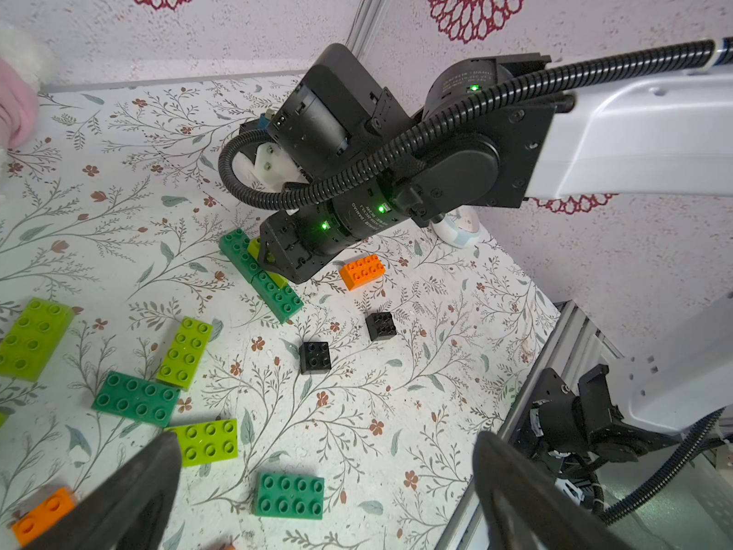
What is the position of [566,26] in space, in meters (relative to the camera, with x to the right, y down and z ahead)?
(0.331, -0.391, 0.555)

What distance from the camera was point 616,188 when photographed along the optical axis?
19.1 cm

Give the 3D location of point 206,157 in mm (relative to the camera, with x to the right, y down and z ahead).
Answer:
(-246, -168, 443)

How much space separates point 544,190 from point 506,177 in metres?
0.024

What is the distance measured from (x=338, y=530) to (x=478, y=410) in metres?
0.251

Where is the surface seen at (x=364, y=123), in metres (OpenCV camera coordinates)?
(-0.003, -0.089, 0.192)

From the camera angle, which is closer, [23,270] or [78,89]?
[23,270]

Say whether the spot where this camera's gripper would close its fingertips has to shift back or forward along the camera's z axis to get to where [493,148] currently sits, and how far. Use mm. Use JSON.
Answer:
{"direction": "forward", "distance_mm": 89}

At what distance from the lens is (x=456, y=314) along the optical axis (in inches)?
21.14

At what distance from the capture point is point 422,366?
1.492 ft

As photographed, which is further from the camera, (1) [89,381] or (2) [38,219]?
(2) [38,219]

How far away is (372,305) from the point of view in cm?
46.1

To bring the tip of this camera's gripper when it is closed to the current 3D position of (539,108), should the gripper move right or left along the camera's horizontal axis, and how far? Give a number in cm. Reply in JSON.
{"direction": "right", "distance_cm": 10.1}

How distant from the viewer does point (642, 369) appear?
1.229ft

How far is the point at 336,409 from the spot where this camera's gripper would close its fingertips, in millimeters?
288

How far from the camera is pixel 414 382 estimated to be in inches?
17.19

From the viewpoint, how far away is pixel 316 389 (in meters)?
0.362

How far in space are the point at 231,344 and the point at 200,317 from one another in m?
0.046

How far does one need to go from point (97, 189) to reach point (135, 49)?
270 millimetres

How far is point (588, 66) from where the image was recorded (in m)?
0.179

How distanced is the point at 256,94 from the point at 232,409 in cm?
53.2

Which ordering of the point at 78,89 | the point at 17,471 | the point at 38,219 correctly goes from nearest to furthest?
the point at 17,471
the point at 38,219
the point at 78,89

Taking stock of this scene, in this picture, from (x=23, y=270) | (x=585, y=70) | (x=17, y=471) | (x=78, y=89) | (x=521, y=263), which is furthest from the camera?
(x=521, y=263)

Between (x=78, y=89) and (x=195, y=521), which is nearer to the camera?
(x=195, y=521)

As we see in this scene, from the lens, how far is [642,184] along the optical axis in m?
0.187

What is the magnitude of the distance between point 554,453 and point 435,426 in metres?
0.182

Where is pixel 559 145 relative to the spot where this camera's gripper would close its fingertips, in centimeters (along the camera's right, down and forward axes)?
(11.5, -11.6, 8.6)
